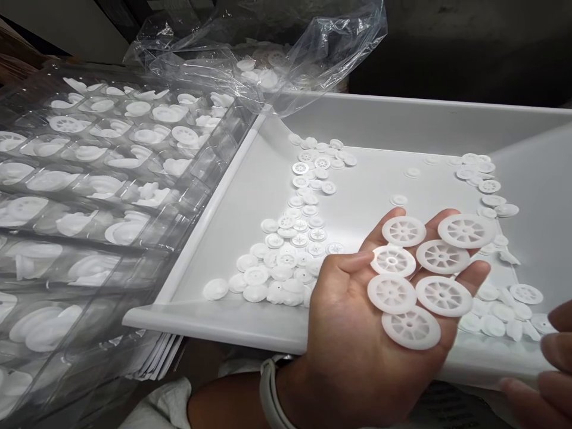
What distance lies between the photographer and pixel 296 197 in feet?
0.961

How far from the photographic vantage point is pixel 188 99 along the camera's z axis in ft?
0.901

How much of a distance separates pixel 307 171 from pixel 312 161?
0.097 ft

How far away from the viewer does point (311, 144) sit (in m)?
0.345

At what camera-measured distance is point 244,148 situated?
262 mm

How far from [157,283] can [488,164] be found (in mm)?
521

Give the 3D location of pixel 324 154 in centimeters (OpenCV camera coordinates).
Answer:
(7.1, -14.4, 34.1)

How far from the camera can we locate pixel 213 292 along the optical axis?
20.2 centimetres

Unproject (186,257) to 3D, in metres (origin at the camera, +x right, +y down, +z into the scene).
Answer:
(-0.094, 0.055, 0.192)

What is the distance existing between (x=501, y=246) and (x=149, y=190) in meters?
0.450

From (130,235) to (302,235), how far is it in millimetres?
184

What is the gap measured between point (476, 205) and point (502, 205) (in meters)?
0.030

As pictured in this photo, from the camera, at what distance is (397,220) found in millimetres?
129

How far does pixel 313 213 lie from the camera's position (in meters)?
0.285

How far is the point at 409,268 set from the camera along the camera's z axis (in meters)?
0.116

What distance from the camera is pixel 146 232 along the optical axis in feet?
0.584

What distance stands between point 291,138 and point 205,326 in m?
0.361

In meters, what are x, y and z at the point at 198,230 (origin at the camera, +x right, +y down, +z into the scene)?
(-0.089, 0.022, 0.205)
